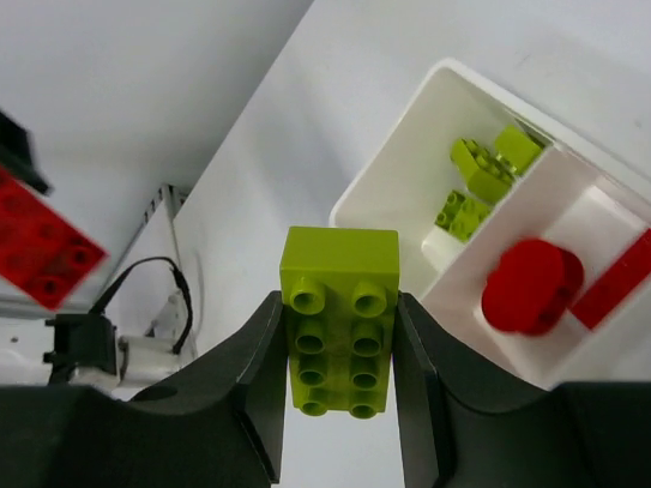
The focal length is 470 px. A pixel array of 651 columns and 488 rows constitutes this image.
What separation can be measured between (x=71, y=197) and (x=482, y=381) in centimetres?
88.6

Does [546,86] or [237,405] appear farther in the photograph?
[546,86]

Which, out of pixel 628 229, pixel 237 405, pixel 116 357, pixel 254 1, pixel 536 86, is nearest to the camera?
pixel 237 405

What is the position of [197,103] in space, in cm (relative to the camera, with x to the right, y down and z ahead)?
(-20.6, -22.6, 76.3)

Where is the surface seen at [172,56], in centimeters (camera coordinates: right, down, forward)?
(-22.5, -27.5, 69.6)

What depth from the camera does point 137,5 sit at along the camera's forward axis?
0.630m

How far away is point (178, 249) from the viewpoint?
75.0 centimetres

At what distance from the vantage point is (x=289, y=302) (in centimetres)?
12.8

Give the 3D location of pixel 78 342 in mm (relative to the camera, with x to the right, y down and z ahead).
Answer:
(-284, 113, 557)

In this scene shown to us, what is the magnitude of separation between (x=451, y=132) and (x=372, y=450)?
0.258 meters

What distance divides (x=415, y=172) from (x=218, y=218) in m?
0.397

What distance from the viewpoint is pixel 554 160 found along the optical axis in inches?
10.11

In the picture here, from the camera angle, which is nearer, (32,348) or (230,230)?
(32,348)

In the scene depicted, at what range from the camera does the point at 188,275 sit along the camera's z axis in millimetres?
706

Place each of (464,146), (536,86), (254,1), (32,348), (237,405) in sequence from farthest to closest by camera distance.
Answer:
(254,1) > (32,348) > (536,86) > (464,146) > (237,405)

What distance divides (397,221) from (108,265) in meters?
0.787

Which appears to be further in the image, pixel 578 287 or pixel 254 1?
pixel 254 1

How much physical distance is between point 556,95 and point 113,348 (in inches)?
21.48

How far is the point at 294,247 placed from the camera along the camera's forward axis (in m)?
0.128

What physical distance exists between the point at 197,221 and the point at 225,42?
270mm

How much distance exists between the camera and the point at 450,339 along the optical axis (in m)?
0.101

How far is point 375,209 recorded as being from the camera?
346mm

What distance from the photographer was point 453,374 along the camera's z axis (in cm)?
8.2
